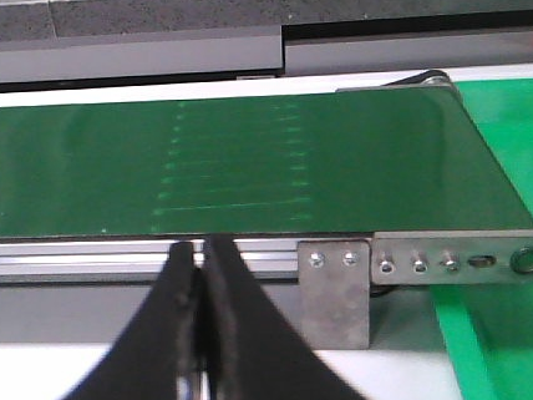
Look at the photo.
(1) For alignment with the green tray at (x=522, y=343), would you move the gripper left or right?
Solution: Right, that's it.
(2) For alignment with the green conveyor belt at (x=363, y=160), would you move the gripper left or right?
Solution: Right, that's it.
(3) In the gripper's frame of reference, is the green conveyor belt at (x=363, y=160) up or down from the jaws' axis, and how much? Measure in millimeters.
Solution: Go 71 mm down.
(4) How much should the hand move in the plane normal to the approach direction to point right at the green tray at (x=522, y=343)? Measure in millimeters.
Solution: Move 158 mm right and 139 mm down.
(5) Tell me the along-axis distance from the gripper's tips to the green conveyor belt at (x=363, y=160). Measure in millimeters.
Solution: It's 213 mm.
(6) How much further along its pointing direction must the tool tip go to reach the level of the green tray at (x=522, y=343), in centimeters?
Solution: About 14.4 cm, forward only.
